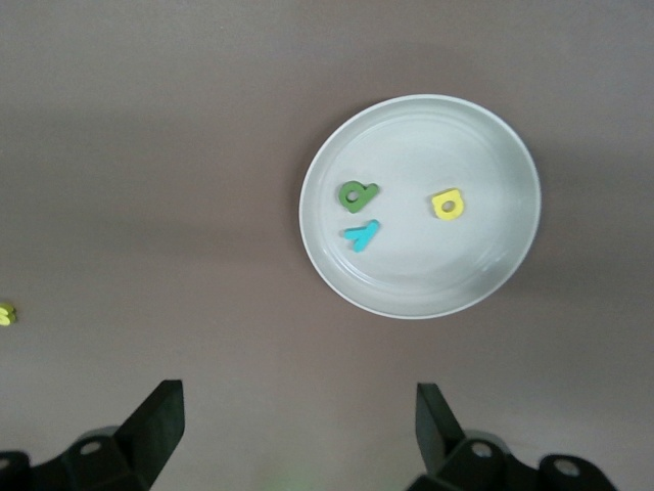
**Say the depth of the beige plate seen at x=450, y=270.
a: 36.9cm b: 17.8cm**
a

**Say the depth of the point at x=533, y=175.
a: 47.3cm b: 72.8cm c: 30.7cm**
c

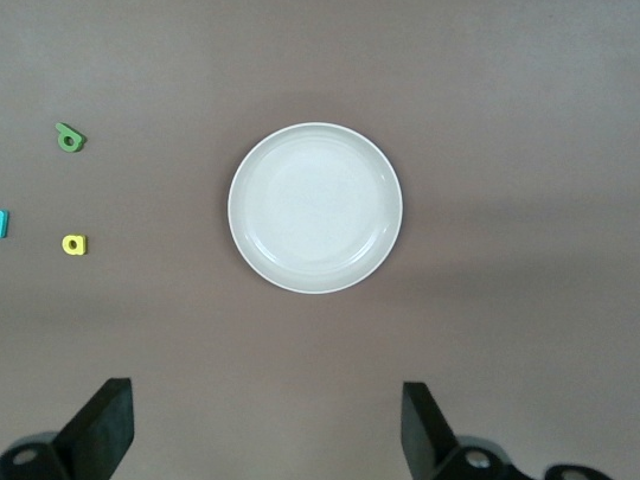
**Say the depth of the beige plate seen at x=317, y=206.
a: 92.8cm b: 54.2cm**
b

**Say the depth of the point at x=83, y=66.
a: 80.8cm b: 29.9cm c: 132.8cm d: 49.2cm**
d

